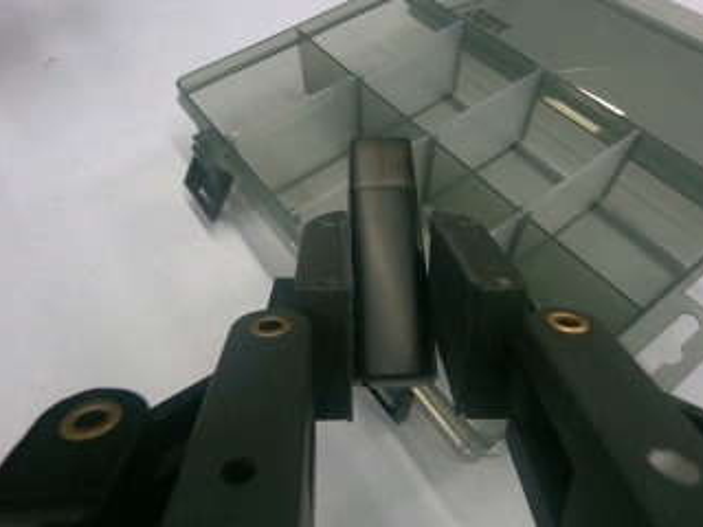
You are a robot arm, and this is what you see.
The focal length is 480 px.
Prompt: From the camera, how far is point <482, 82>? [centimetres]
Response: about 23 cm

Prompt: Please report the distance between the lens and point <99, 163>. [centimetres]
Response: about 24 cm

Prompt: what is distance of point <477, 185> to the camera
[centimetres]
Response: about 17 cm

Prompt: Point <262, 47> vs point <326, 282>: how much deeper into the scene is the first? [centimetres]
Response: about 14 cm

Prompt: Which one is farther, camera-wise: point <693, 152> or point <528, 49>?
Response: point <528, 49>

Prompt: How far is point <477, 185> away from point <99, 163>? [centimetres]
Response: about 19 cm

